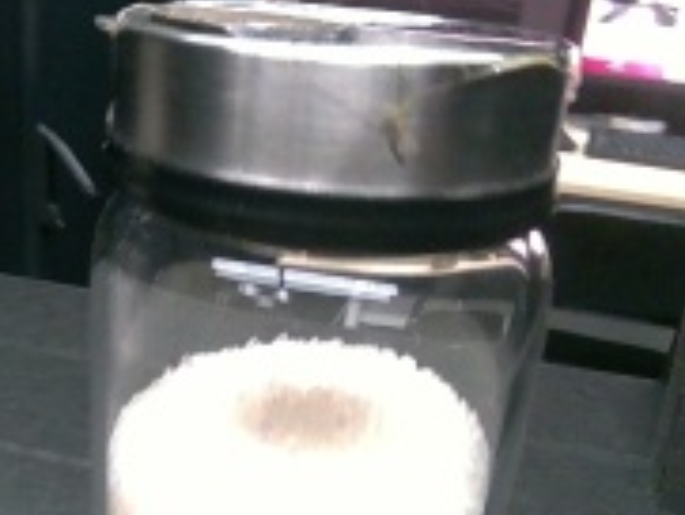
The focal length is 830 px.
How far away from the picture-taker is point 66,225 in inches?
68.71

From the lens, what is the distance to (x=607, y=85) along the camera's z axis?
1.83 metres

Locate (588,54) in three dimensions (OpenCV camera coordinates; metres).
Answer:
(0.490, -0.417, 1.824)

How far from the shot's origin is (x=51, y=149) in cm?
162.5

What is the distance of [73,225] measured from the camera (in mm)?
1776

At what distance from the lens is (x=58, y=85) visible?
5.457 feet

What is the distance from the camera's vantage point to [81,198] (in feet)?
5.84

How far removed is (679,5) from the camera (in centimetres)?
174.4

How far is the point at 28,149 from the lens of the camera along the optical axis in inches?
61.89

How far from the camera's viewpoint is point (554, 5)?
183.5 cm

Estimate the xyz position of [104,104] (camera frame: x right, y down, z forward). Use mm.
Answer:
(-569, -368, 1903)
